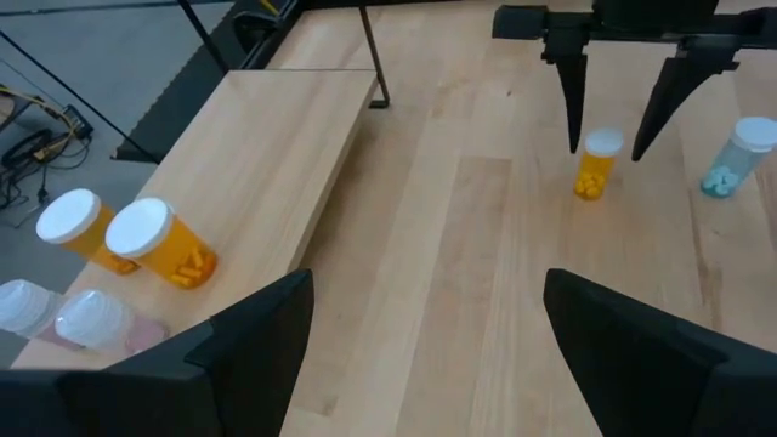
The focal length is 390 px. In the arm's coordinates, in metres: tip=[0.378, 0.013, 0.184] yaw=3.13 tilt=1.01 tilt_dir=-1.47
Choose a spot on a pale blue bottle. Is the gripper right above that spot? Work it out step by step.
Pale blue bottle: pixel (731, 159)
Spot straight below the gripper: (458, 422)
Offset right in the picture ≈ 0.212 m
Offset up in the picture ≈ 0.152 m
Picture right, in the arm's axes = (cos(yaw), sin(yaw)) = (cos(3.13), sin(3.13)) = (-1.000, 0.012)
Picture up, in the arm's axes = (-sin(yaw), cos(yaw)) = (-0.012, -1.000)
Move = offset right * picture right + offset up * picture up = 0.212 * (-1.000, 0.012) + 0.152 * (-0.012, -1.000) = (-0.214, -0.149) m
Target = tip + move = (0.378, 0.013) + (-0.214, -0.149) = (0.164, -0.136) m
Distance to move = sqrt((-0.214)^2 + (-0.149)^2) = 0.261 m
Lined up (within 0.02 m)? 0.261 >= 0.02, so no
